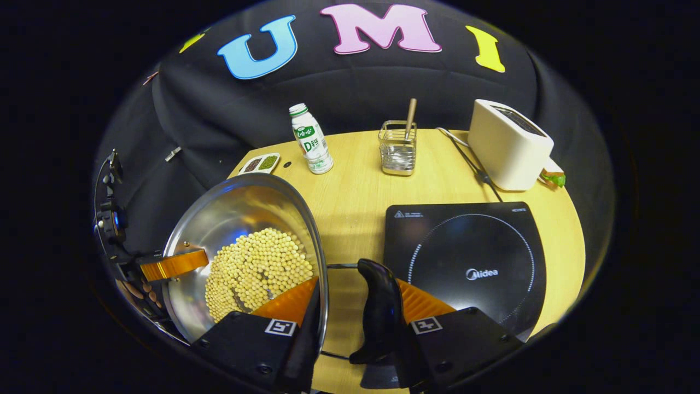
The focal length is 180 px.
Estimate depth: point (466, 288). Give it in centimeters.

Around 16.1 centimeters.

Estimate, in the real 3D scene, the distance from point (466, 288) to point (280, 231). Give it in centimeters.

Around 25.5 centimeters.

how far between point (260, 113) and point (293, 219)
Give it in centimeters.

Around 67.9 centimeters.

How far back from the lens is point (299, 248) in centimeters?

Around 18.7 centimeters.

